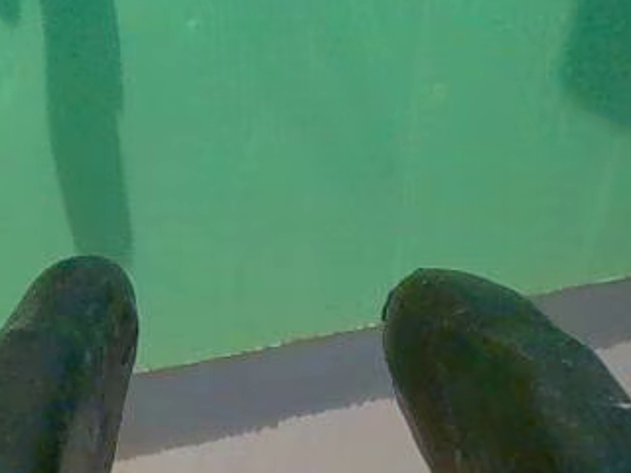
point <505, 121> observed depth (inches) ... 11.4
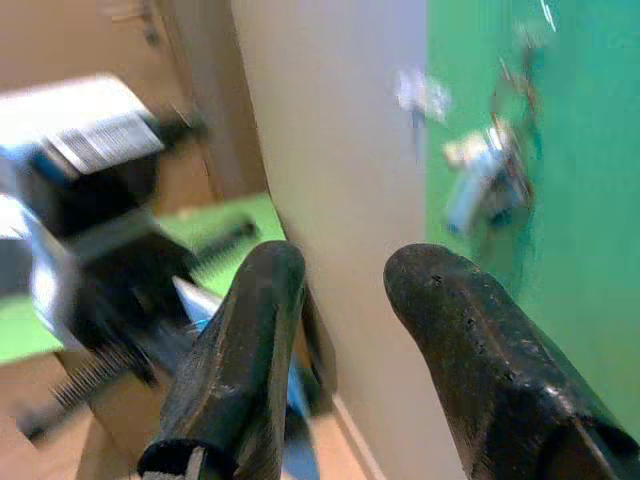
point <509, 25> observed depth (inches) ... 8.7
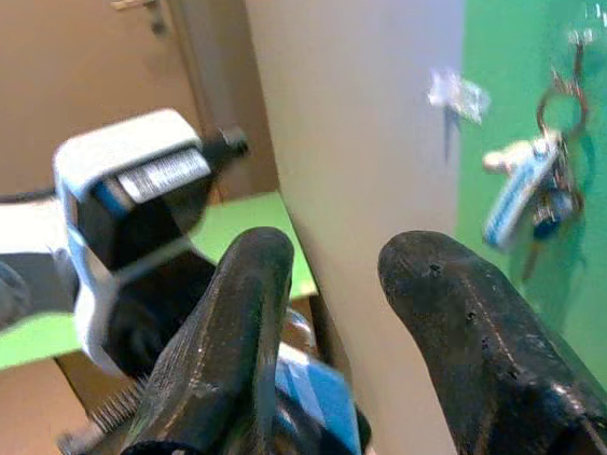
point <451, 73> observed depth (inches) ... 13.0
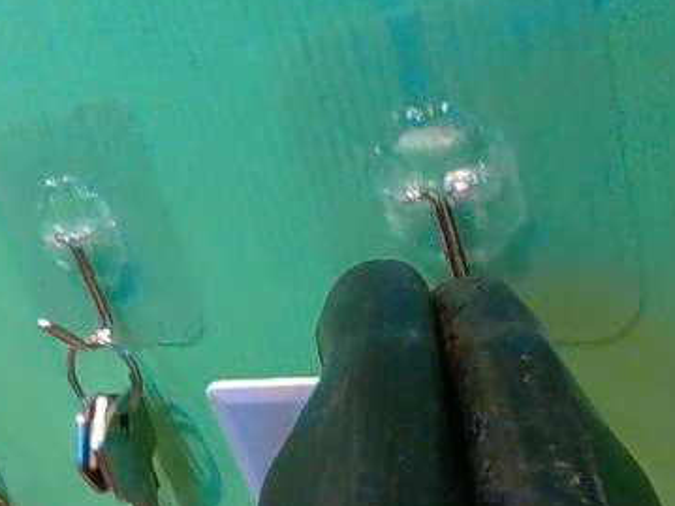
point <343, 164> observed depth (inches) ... 5.2
